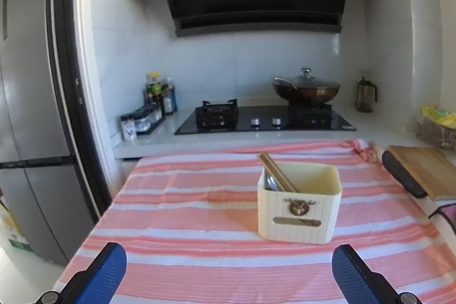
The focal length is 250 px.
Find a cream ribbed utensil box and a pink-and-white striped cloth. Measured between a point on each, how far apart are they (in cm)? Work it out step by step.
Cream ribbed utensil box: at (304, 216), depth ≈ 44.8 cm
Pink-and-white striped cloth: at (210, 301), depth ≈ 37.7 cm
Gap in the image plane ≈ 21.9 cm
Depth gap = 44.8 − 37.7 = 7.1 cm
Total distance = √(gap in the image plane² + depth gap²) = √(21.9² + 7.1²) = 23.0 cm
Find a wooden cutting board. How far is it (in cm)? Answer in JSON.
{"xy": [439, 178], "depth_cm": 49.2}
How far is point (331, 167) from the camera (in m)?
0.505
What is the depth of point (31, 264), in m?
1.305
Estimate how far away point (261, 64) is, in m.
1.259
